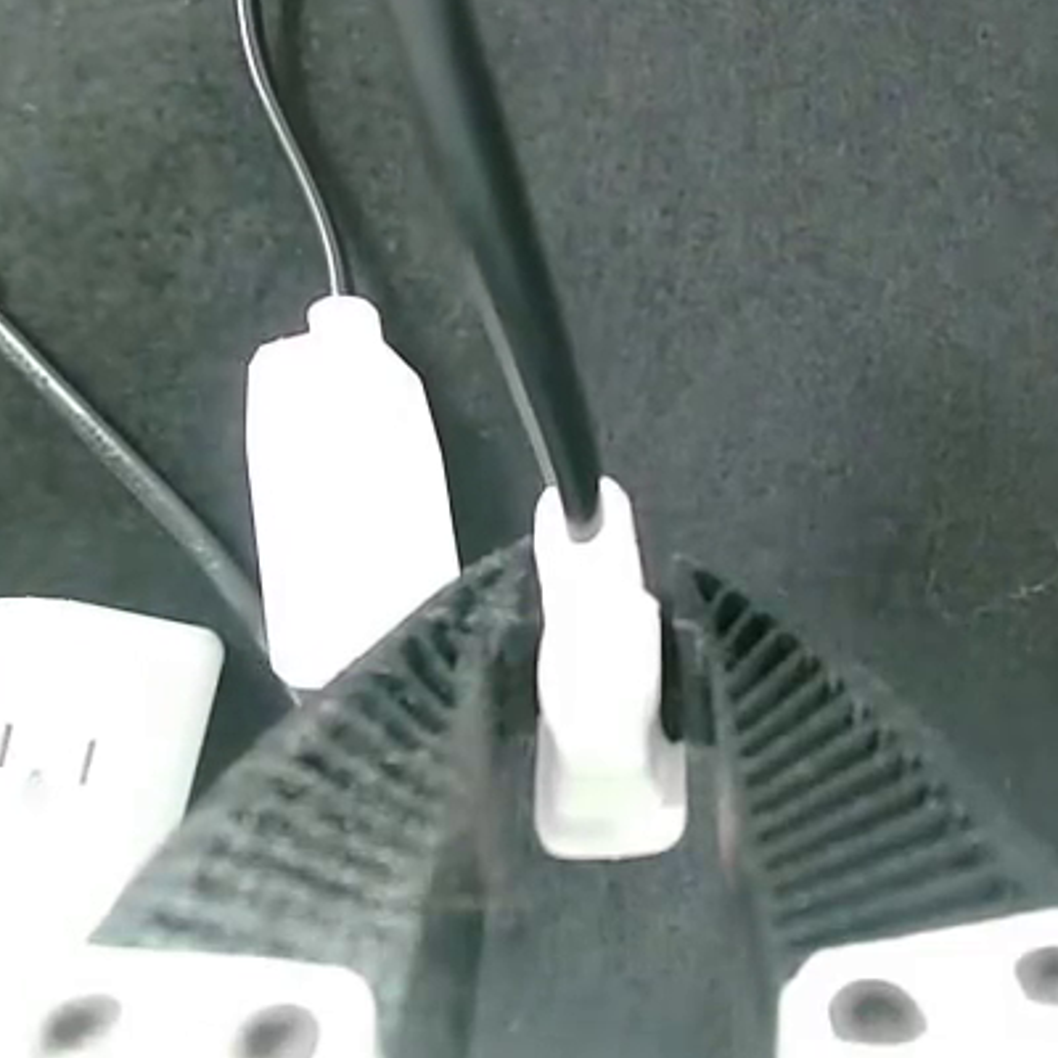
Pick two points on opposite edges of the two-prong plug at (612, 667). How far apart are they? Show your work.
Actual size ≈ 1.2 cm
Endpoints: (538, 667), (659, 667)
Size in the image = 659 − 538 = 121 px
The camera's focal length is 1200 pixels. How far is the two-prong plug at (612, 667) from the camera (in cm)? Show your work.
Depth = focal length × actual size ÷ size in the image = 1200 × 1.2 ÷ 121 = 11.9 cm
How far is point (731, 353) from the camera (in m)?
0.186
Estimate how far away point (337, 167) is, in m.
0.196
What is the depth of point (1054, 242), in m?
0.186
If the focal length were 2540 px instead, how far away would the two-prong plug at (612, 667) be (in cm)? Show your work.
Depth = focal length × actual size ÷ size in the image = 2540 × 1.2 ÷ 121 = 25.2 cm
